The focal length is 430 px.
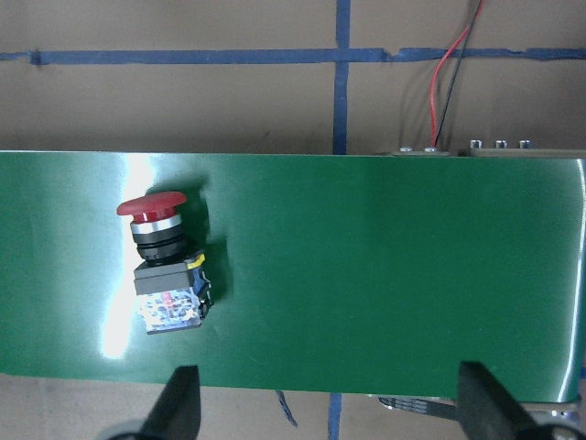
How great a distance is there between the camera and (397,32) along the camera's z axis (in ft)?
1.010

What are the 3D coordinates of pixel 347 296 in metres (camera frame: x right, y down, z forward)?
(0.033, 0.048, 0.265)

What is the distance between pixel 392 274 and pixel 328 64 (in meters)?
0.161

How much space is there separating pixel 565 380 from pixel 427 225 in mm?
129

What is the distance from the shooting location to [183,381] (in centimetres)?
13.1

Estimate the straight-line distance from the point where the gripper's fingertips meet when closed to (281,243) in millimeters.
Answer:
114

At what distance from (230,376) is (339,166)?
0.492 ft

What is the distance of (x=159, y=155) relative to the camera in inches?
10.26

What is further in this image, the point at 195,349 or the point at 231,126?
the point at 231,126

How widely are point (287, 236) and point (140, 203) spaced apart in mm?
89

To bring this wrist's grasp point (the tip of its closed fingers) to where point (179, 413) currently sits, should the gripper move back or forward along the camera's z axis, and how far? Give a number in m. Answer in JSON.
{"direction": "back", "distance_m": 0.038}

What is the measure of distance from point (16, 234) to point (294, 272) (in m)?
0.181

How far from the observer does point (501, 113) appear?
1.019 feet

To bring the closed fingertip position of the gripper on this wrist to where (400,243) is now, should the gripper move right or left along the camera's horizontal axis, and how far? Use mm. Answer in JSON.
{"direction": "right", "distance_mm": 52}

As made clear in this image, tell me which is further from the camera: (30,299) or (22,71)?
(22,71)

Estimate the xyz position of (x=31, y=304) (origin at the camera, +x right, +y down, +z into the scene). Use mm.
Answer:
(-173, 56, 278)

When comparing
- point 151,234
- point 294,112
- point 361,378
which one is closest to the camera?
point 151,234

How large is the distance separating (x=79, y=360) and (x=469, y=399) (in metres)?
0.247

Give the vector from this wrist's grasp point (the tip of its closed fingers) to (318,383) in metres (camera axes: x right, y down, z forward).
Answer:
(0.003, 0.046, 0.110)

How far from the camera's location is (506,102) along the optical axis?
1.015 feet

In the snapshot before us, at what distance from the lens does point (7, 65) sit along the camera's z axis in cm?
32.8

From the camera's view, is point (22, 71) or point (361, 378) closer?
point (361, 378)

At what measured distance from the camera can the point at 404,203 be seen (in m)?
0.255

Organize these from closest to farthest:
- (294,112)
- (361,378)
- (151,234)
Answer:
(151,234) → (361,378) → (294,112)

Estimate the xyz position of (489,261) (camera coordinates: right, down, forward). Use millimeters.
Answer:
(117, 25, 257)

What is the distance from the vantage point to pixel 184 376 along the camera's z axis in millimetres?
135

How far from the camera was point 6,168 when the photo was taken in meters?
0.268
